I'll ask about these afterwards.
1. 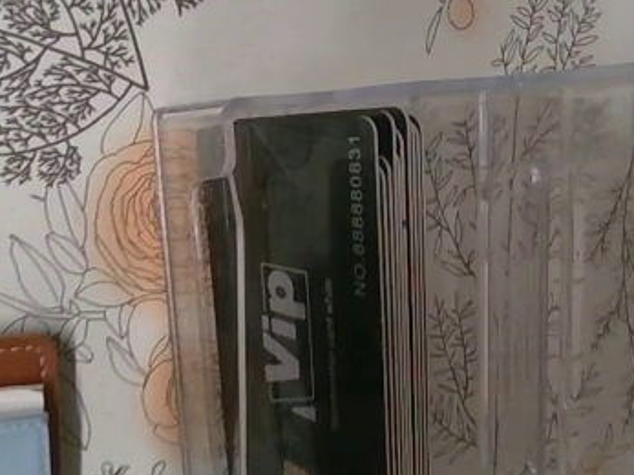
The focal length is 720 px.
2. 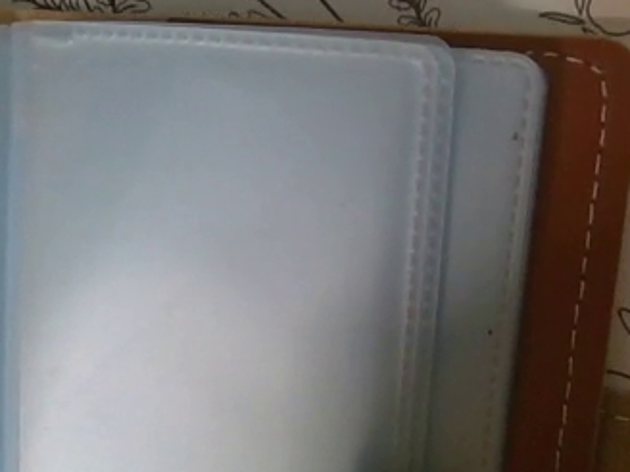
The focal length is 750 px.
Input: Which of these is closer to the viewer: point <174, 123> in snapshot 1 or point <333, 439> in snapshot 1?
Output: point <333, 439> in snapshot 1
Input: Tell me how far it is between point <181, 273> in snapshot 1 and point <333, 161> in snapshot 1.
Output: 5.4 cm
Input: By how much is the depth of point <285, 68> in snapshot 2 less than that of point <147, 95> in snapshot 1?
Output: 6.4 cm
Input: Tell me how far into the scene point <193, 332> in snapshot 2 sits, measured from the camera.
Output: 9.6 cm
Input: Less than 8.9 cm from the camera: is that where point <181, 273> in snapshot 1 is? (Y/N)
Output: N
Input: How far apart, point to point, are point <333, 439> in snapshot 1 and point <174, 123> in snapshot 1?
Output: 7.4 cm
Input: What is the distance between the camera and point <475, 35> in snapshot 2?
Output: 9.0 cm
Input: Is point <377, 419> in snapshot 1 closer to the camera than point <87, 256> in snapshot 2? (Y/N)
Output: N
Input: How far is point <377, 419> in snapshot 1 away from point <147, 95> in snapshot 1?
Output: 8.2 cm
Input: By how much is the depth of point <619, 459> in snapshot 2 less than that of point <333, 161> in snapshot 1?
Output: 3.2 cm
